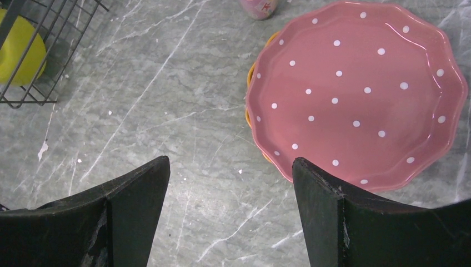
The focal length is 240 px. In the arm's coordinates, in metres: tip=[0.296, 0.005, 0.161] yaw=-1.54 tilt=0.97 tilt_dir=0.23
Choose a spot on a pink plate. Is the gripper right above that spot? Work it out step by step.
Pink plate: at (361, 94)
Spot straight below the gripper: (265, 157)
Offset right in the image ≈ 0.097 m
Offset up in the image ≈ 0.064 m
Image right, in the arm's axes = (cos(yaw), sin(yaw)) = (cos(-1.54), sin(-1.54)) = (0.031, -1.000)
Image up, in the arm's axes = (-sin(yaw), cos(yaw)) = (1.000, 0.031)
Move = offset right × image right + offset up × image up = 0.097 × (0.031, -1.000) + 0.064 × (1.000, 0.031) = (0.067, -0.095) m
Target = tip + move = (0.296, 0.005) + (0.067, -0.095) = (0.363, -0.090) m
Distance to move = √(0.067² + (-0.095)²) = 0.116 m
Lined up (within 0.02 m)? 0.116 ≥ 0.02, so no
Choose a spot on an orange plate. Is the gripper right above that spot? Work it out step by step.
Orange plate: at (251, 72)
Spot straight below the gripper: (265, 157)
Offset right in the image ≈ -0.018 m
Offset up in the image ≈ 0.098 m
Image right, in the arm's axes = (cos(yaw), sin(yaw)) = (cos(-1.54), sin(-1.54)) = (0.031, -1.000)
Image up, in the arm's axes = (-sin(yaw), cos(yaw)) = (1.000, 0.031)
Move = offset right × image right + offset up × image up = -0.018 × (0.031, -1.000) + 0.098 × (1.000, 0.031) = (0.097, 0.021) m
Target = tip + move = (0.296, 0.005) + (0.097, 0.021) = (0.393, 0.026) m
Distance to move = √(0.097² + 0.021²) = 0.099 m
Lined up (within 0.02 m)? 0.099 ≥ 0.02, so no
